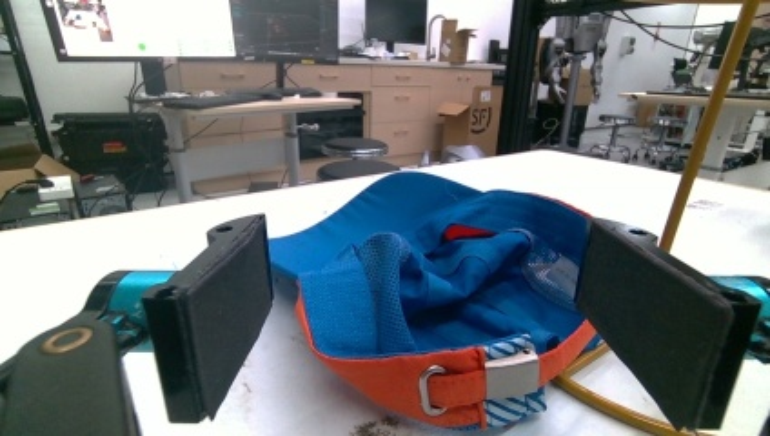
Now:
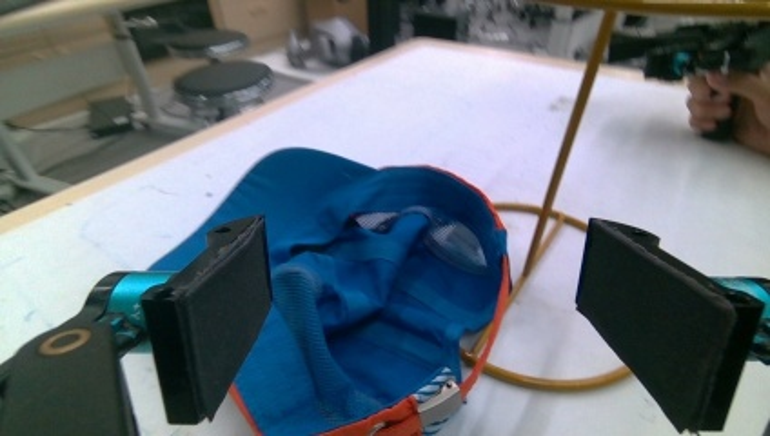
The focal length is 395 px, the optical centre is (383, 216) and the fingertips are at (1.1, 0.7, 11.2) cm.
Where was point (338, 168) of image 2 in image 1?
[446, 190]
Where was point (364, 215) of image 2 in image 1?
[463, 227]
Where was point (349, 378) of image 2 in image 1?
[414, 342]
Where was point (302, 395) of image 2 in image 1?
[364, 341]
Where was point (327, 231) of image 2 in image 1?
[424, 245]
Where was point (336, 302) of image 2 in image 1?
[418, 279]
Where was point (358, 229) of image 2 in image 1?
[455, 241]
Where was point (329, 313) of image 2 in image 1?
[409, 287]
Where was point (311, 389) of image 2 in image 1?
[373, 340]
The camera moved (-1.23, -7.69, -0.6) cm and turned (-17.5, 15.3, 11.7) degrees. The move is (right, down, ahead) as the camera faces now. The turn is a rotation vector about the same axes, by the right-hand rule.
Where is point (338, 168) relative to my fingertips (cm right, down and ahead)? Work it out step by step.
In image 1: (446, 190)
Lens distortion: small
Corrected for the turn = (446, 190) rotated by (17.5, -15.3, -11.7) degrees = (320, 61)
Shift in y = 61 - 168 = -107 px
Pixels from centre = 61 - 216 = -155 px
Depth = (focal length · move down - pixels from centre · move ahead) / shift = (395 · (-7.69) - (-155) · (-0.6)) / (-107) = (-3037.55 - 93) / (-107) = -3130.55 / (-107) = 29.3 cm
Right of the camera = (x - centre x) · depth / focal length = (338 - 383) · 29.3 / 395 = -3.3 cm
Down from the camera = (y - centre y) · depth / focal length = (168 - 216) · 29.3 / 395 = -3.6 cm
From the fingertips = (right, down, depth) - fingertips = (-3.3, -3.6, 29.3) - (1.1, 0.7, 11.2) = (-4.4, -4.3, 18.1) cm
Between the fingers? no
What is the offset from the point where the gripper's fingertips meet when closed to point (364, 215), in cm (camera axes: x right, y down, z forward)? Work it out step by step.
In image 1: (463, 227)
Lens distortion: small
Corrected for the turn = (463, 227) rotated by (17.5, -15.3, -11.7) degrees = (345, 98)
Shift in y = 98 - 215 = -117 px
Pixels from centre = 98 - 216 = -118 px
Depth = (focal length · move down - pixels from centre · move ahead) / shift = (395 · (-7.69) - (-118) · (-0.6)) / (-117) = (-3037.55 - 70.8) / (-117) = -3108.35 / (-117) = 26.6 cm
Right of the camera = (x - centre x) · depth / focal length = (364 - 383) · 26.6 / 395 = -1.3 cm
Down from the camera = (y - centre y) · depth / focal length = (215 - 216) · 26.6 / 395 = -0.1 cm
From the fingertips = (right, down, depth) - fingertips = (-1.3, -0.1, 26.6) - (1.1, 0.7, 11.2) = (-2.4, -0.8, 15.4) cm
Between the fingers? no
